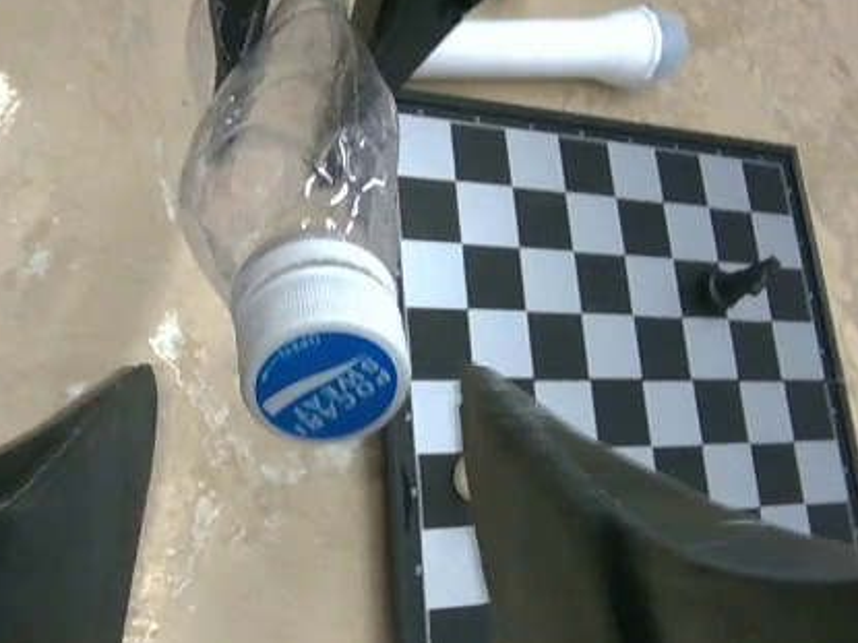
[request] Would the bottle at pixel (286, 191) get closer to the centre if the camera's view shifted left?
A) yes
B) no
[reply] A)
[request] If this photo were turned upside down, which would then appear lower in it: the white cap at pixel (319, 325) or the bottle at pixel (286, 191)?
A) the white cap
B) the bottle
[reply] B)
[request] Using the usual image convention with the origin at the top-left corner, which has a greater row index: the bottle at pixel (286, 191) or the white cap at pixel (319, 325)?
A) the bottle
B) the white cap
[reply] B)
